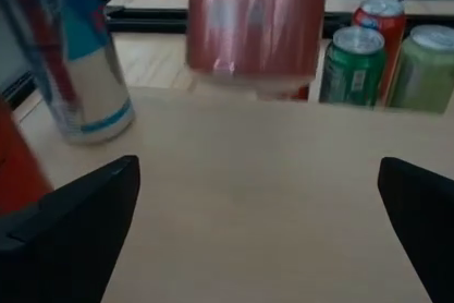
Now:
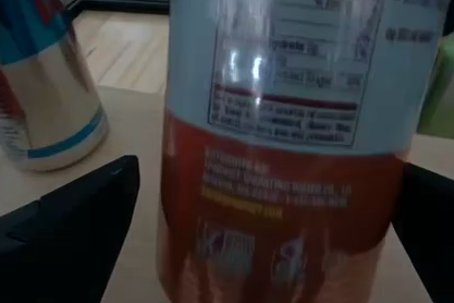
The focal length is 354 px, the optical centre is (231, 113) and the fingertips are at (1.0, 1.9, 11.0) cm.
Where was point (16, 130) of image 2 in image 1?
[74, 109]
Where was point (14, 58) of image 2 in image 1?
[75, 57]
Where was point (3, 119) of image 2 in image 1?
[65, 101]
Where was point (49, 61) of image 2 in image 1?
[97, 60]
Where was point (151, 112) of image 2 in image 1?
[167, 101]
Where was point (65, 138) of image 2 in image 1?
[107, 117]
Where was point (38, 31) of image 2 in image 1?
[91, 38]
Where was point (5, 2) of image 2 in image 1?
[73, 19]
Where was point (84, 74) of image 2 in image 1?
[118, 71]
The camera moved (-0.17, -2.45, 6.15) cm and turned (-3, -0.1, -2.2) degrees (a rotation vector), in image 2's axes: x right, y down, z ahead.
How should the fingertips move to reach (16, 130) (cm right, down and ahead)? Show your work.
Same point in image 1: (74, 109)
Lens distortion: small
Corrected for the turn = (74, 109) rotated by (3, 0.1, 2.2) degrees = (75, 84)
Disparity in x = 75 - 16 = 59 px
Pixels from centre = 75 - 231 = -156 px
Depth = (focal length × move right - pixels from centre × move ahead) / disparity = (354 × (-0.17) - (-156) × 6.15) / 59 = (-60.18 - (-959.4)) / 59 = 899.22 / 59 = 15.2 cm
Right of the camera = (x - centre x) × depth / focal length = (16 - 231) × 15.2 / 354 = -9.2 cm
Down from the camera = (y - centre y) × depth / focal length = (130 - 113) × 15.2 / 354 = 0.7 cm
From the fingertips = (right, down, depth) - fingertips = (-9.2, 0.7, 15.2) - (1.0, 1.9, 11.0) = (-10.2, -1.2, 4.2) cm
Between the fingers? no
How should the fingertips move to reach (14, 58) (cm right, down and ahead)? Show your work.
Same point in image 1: (75, 57)
Lens distortion: small
Corrected for the turn = (75, 57) rotated by (3, 0.1, 2.2) degrees = (77, 32)
Disparity in x = 77 - 14 = 63 px
Pixels from centre = 77 - 231 = -154 px
Depth = (focal length × move right - pixels from centre × move ahead) / disparity = (354 × (-0.17) - (-154) × 6.15) / 63 = (-60.18 - (-947.1)) / 63 = 886.92 / 63 = 14.1 cm
Right of the camera = (x - centre x) × depth / focal length = (14 - 231) × 14.1 / 354 = -8.6 cm
Down from the camera = (y - centre y) × depth / focal length = (58 - 113) × 14.1 / 354 = -2.2 cm
From the fingertips = (right, down, depth) - fingertips = (-8.6, -2.2, 14.1) - (1.0, 1.9, 11.0) = (-9.6, -4.1, 3.1) cm
Between the fingers? no
